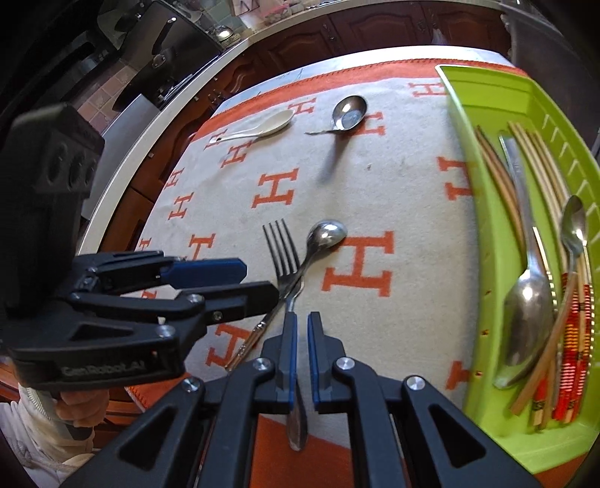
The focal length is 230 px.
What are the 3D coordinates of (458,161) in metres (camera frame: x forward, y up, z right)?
(0.139, 0.078, 0.125)

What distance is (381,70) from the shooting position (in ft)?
0.771

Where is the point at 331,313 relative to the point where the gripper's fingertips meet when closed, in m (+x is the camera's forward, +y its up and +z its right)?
(0.013, 0.002, 0.018)

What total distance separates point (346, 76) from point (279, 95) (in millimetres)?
120

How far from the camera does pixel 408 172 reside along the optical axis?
0.155m

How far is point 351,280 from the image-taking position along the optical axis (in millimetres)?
145

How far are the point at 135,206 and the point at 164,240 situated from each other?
226 mm

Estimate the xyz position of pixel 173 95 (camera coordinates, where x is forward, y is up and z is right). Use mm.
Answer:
(482, 492, -384)

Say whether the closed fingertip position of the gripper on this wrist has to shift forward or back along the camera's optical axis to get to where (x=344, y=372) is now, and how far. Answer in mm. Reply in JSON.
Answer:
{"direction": "back", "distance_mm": 55}

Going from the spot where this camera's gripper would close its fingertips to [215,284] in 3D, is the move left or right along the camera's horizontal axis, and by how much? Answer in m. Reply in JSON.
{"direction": "left", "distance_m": 0.059}

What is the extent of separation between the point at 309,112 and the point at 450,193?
8.15 inches

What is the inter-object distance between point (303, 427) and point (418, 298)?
10.7 centimetres

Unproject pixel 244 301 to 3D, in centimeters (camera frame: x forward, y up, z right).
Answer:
(10.9, -2.1, -2.8)

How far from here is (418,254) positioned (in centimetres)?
13.1

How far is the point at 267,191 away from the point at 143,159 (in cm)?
40.4

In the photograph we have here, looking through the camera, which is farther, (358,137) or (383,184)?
(358,137)

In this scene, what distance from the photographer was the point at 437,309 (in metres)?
0.113

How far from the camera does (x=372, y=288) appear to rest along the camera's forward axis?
137 millimetres

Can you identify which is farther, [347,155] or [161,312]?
[347,155]

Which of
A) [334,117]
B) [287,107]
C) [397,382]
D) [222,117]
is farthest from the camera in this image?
[222,117]

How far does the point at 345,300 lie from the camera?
142 millimetres

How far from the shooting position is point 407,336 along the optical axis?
0.115 metres

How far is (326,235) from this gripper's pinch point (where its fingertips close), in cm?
6.4

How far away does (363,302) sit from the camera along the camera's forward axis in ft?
0.444

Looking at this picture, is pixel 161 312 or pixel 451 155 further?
pixel 451 155

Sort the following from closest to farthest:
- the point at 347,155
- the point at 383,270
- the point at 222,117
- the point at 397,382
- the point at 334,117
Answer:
the point at 397,382 → the point at 383,270 → the point at 347,155 → the point at 334,117 → the point at 222,117

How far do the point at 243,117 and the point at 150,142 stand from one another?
0.830 ft
